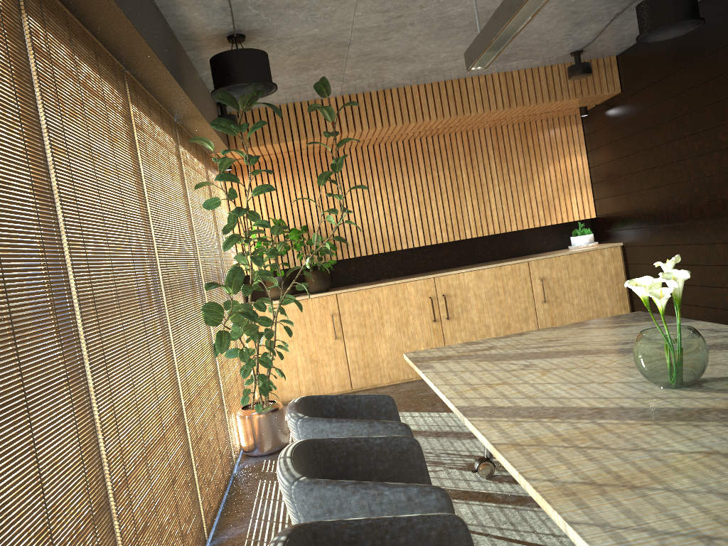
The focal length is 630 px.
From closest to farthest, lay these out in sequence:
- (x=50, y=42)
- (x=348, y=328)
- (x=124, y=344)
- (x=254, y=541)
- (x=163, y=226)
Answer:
(x=50, y=42) → (x=124, y=344) → (x=254, y=541) → (x=163, y=226) → (x=348, y=328)

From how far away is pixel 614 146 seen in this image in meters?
7.84

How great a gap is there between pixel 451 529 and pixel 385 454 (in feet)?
2.92

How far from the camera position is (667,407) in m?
2.43

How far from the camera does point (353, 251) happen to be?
858 centimetres

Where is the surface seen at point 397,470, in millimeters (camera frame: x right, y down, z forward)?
(154, 902, 2883)

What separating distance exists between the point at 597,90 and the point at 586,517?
677 cm

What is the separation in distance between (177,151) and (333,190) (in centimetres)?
328

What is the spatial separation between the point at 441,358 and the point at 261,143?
397 cm

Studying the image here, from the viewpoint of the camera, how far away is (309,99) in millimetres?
7115

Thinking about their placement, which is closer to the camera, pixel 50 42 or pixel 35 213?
pixel 35 213

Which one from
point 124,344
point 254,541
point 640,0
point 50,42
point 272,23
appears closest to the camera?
point 50,42

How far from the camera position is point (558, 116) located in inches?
335

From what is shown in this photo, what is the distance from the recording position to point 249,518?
4.39 meters

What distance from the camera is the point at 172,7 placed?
4146 mm

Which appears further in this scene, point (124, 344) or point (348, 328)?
point (348, 328)

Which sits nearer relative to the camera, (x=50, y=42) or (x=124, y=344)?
(x=50, y=42)

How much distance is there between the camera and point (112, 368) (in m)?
2.82

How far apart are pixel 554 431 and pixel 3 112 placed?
228cm

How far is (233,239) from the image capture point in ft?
17.2

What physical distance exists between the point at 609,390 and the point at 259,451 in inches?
147

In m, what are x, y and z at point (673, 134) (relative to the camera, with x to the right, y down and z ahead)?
(3.23, -1.45, 6.59)

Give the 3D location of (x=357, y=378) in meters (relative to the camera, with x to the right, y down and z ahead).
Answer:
(-0.08, 1.31, 7.81)
